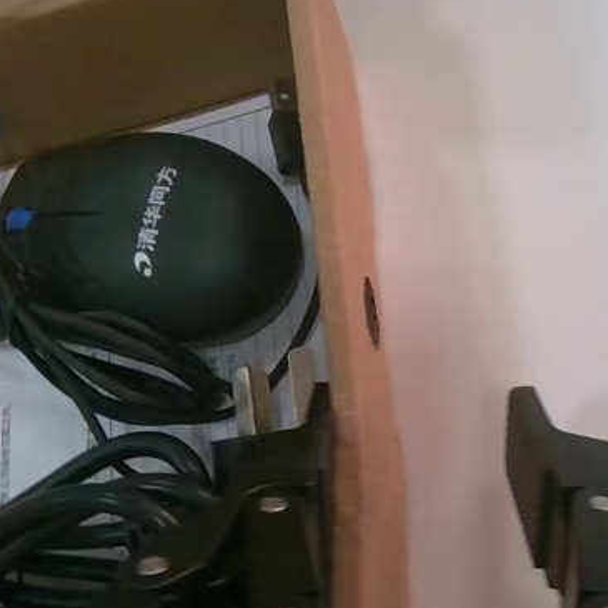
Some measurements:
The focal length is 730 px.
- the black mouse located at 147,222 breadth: 50 mm
